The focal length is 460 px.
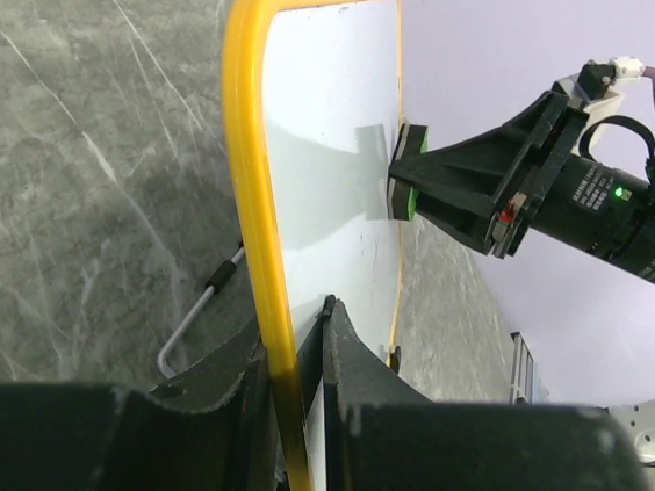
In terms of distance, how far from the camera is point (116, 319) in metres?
0.236

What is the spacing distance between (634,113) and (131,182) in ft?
2.494

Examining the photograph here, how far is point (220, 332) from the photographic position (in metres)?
0.290

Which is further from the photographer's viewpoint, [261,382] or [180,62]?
[180,62]

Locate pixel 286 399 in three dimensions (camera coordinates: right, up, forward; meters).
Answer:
(-0.010, -0.036, 0.104)

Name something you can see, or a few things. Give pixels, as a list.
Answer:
- bent metal stand wire (185, 323)

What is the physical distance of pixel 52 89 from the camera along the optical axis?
0.827 ft

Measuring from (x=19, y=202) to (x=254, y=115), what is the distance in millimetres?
196

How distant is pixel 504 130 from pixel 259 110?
0.271 metres

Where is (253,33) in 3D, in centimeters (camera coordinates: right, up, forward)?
(-1.2, 3.5, 7.5)

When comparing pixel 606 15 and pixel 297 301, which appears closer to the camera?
pixel 297 301

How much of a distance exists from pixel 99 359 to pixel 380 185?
17.8 centimetres

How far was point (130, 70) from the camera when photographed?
306 mm

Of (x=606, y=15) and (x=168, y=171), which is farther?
(x=606, y=15)

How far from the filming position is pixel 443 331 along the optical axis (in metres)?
0.601

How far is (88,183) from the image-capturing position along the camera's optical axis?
25.1cm

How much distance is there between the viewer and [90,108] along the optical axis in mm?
268

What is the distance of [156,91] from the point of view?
0.319m
